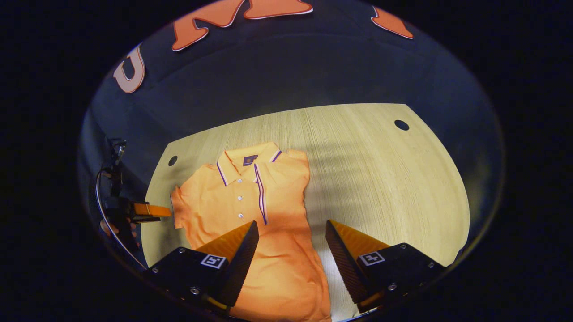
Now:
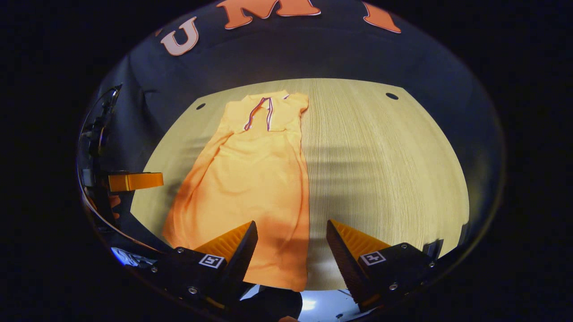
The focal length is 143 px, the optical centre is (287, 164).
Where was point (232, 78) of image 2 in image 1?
[201, 117]
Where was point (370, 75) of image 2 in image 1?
[375, 96]
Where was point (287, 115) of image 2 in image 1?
[287, 198]
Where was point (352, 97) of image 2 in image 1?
[363, 143]
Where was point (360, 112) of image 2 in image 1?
[379, 174]
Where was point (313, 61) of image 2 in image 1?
[303, 85]
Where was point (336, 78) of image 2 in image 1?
[334, 104]
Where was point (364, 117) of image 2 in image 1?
[384, 182]
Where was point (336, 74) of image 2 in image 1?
[334, 99]
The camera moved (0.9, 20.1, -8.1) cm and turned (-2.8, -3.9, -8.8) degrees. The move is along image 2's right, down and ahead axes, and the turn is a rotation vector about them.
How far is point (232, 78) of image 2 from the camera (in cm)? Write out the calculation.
In image 1: (201, 117)
Lens distortion: too large to triangulate
Depth ≈ 53.2 cm
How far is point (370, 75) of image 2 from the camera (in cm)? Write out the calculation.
In image 1: (375, 96)
Lens distortion: too large to triangulate
Depth ≈ 42.4 cm
